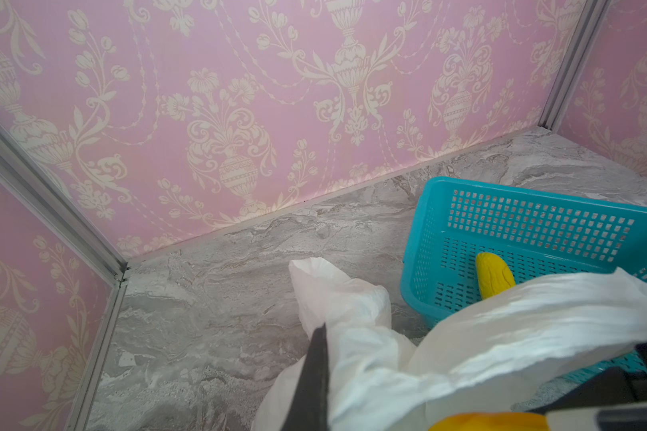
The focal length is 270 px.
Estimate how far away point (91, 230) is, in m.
0.556
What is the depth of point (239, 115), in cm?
54.0
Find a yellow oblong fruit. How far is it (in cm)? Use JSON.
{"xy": [493, 272], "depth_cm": 43.8}
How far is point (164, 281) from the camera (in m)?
0.552
